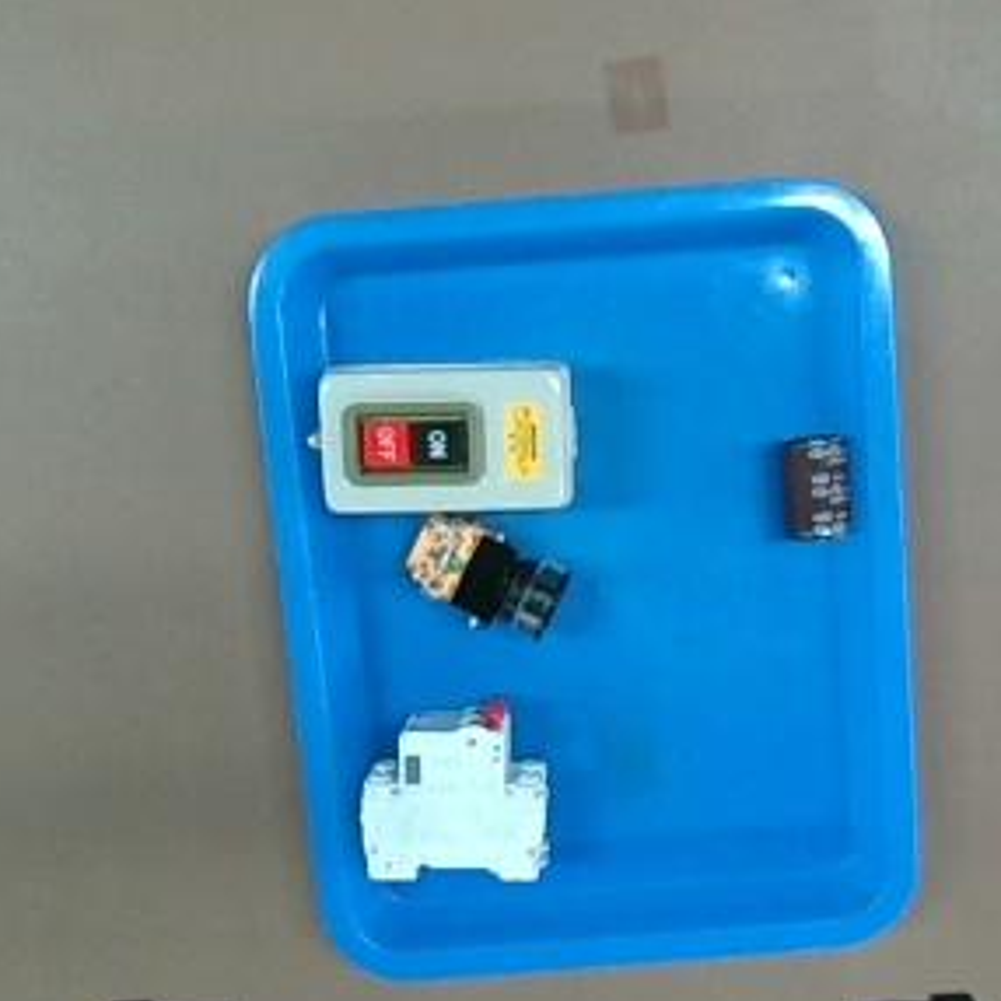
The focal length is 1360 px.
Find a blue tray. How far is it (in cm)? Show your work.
Location: (712, 694)
Edge pixels: (561, 197), (620, 961)
Span in pixels = sqrt((620 - 561)^2 + (961 - 197)^2) = 766 px
Real span: about 32.8 cm
Depth = focal length * real span / span in pixels = 1360 * 32.8 / 766 = 58.2 cm
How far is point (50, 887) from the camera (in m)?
0.62
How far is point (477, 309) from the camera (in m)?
0.58
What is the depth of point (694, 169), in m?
0.57
